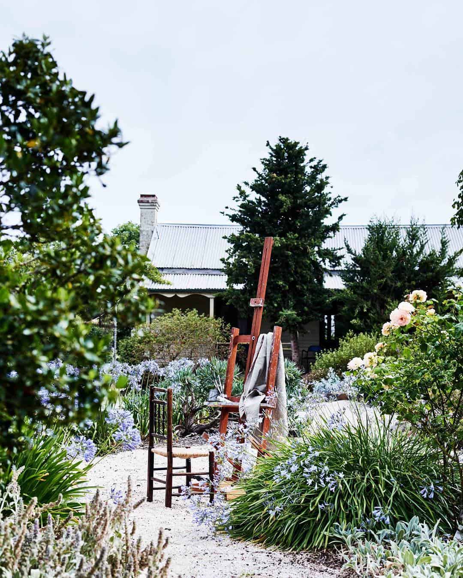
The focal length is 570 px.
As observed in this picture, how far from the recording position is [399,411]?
4375 mm

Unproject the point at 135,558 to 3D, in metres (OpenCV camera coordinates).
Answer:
(-0.44, 1.22, 2.58)

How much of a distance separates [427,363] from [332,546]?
1480 millimetres

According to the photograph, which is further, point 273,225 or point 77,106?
point 273,225

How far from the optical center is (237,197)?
683 inches

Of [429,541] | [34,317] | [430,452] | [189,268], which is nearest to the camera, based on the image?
[34,317]

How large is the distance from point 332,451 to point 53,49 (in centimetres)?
355

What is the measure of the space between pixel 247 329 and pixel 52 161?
18637mm

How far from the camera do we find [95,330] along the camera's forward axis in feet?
27.1

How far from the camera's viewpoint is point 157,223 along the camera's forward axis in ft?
74.0

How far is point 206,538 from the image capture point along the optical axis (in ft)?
15.0

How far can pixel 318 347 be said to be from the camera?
1920 cm

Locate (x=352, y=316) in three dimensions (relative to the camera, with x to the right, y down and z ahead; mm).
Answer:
(3508, 801, 16500)

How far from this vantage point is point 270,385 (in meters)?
5.57

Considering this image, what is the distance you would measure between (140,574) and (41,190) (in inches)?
88.2

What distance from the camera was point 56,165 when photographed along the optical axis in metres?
1.94

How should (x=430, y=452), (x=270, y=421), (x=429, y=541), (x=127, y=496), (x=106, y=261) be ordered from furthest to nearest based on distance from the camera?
(x=270, y=421) → (x=430, y=452) → (x=429, y=541) → (x=127, y=496) → (x=106, y=261)

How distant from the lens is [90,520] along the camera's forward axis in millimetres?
2816

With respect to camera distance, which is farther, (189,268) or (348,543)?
(189,268)

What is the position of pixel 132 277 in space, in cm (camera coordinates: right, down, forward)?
(-35, -4, 201)

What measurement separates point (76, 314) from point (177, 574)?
7.87 feet

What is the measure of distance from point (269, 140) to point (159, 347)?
23.0ft

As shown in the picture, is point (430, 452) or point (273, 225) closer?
point (430, 452)
